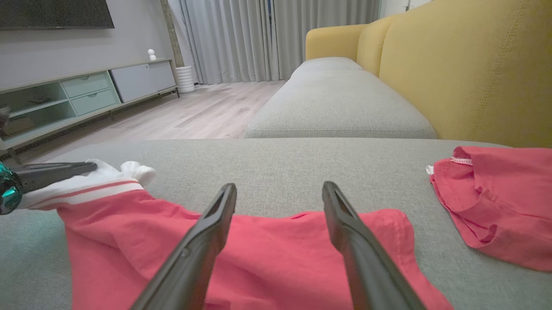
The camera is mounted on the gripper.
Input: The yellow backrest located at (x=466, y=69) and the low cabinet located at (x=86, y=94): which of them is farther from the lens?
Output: The low cabinet.
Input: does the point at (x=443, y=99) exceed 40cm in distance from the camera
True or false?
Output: True.
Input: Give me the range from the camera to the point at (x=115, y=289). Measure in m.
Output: Approx. 0.170m.
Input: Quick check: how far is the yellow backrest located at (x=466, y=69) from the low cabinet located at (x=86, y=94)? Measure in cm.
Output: Approx. 248.4cm.
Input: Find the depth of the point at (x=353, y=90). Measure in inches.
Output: Approx. 32.0in.
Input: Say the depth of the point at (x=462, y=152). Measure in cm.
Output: Approx. 26.0cm.
